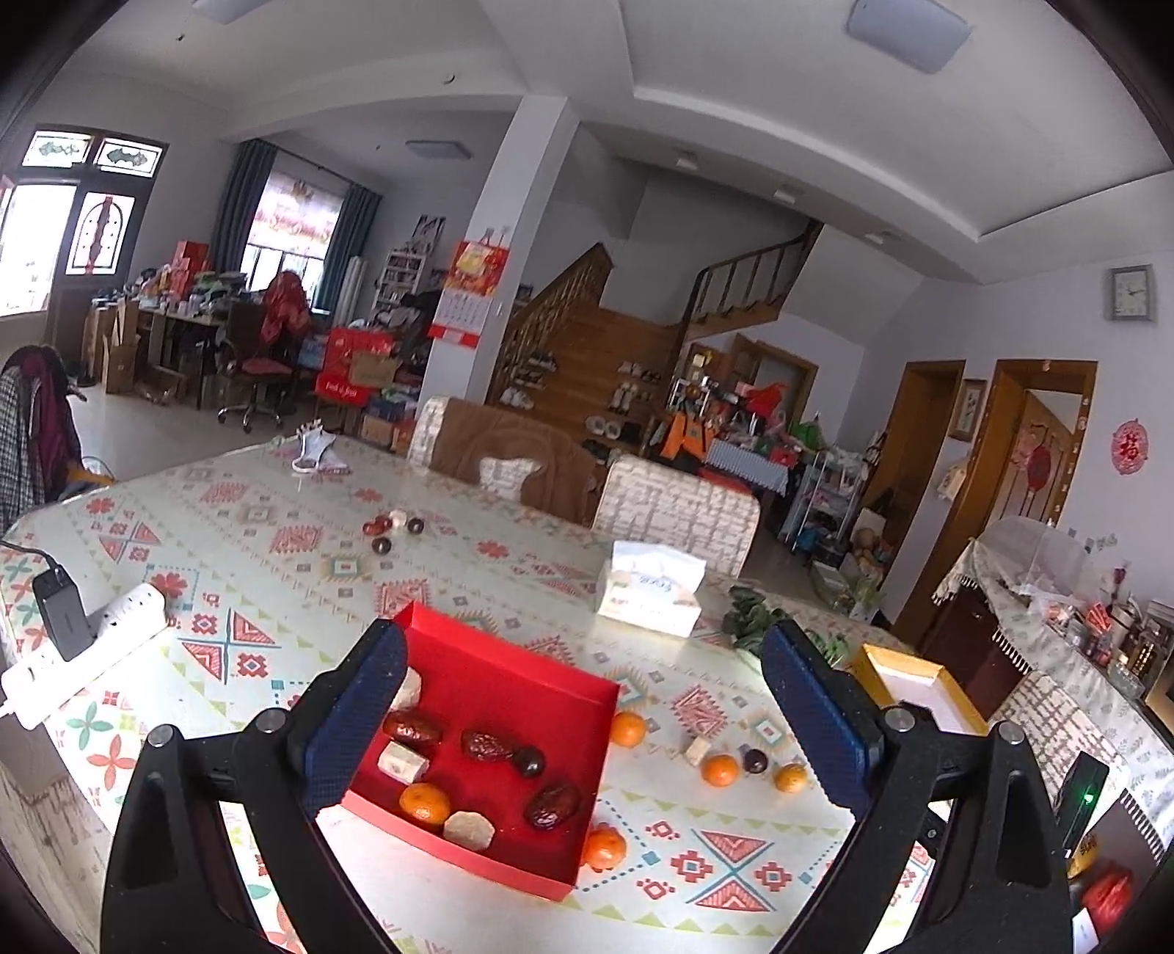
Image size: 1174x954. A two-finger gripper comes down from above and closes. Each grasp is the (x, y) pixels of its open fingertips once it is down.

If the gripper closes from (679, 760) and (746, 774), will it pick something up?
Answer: No

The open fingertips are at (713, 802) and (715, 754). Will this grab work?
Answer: Yes

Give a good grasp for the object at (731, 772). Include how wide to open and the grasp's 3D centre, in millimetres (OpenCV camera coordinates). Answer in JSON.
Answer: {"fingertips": [[711, 753], [719, 804]], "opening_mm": 69, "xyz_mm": [125, 273, 361]}

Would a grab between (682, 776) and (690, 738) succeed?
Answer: Yes

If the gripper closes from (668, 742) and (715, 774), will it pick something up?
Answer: No

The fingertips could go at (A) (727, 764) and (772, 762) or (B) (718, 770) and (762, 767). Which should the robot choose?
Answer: A

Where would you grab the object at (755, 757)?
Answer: [[745, 745], [759, 790]]

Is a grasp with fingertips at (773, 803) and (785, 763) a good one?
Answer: Yes

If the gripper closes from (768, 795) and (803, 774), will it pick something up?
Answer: Yes

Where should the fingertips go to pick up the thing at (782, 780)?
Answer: [[766, 774], [804, 795]]

